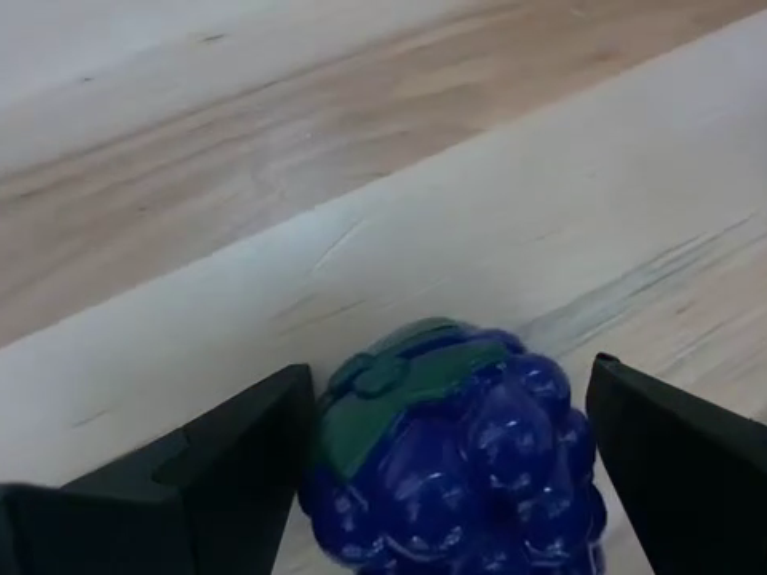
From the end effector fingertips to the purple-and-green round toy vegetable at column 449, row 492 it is 3.2 cm.
